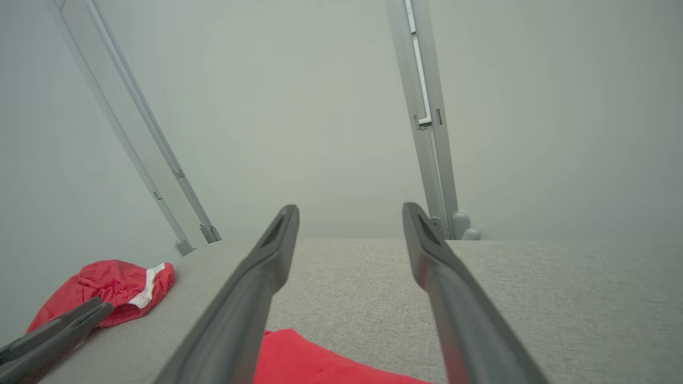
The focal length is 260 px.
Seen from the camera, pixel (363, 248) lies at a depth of 425 millimetres.
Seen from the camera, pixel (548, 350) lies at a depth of 200 millimetres.
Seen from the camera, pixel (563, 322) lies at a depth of 217 millimetres.
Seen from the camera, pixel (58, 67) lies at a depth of 786 millimetres.
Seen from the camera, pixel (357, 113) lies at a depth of 653 millimetres.
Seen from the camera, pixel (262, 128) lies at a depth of 809 millimetres.
